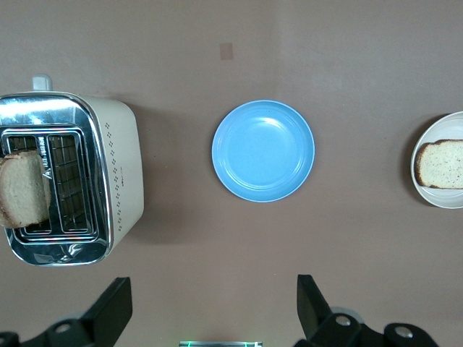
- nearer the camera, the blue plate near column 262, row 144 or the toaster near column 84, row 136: toaster
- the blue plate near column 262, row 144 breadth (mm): 198
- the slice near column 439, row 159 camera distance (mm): 558
